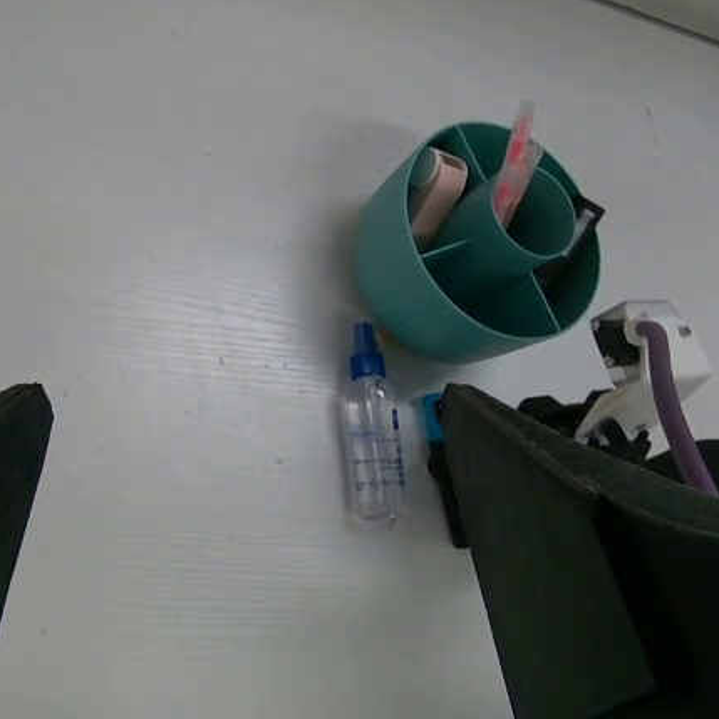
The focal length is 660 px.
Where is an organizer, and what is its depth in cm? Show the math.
Location: (475, 290)
Endpoints: (359, 285), (572, 204)
Size in pixels = √((572 − 359)² + (285 − 204)²) = 228 px
True size ≈ 14.0 cm
Distance from the camera = focal length × true size / size in pixels = 660 × 14.0 / 228 = 40.5 cm
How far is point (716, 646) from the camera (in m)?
0.06
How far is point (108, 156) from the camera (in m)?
0.43
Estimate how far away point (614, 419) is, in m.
0.34
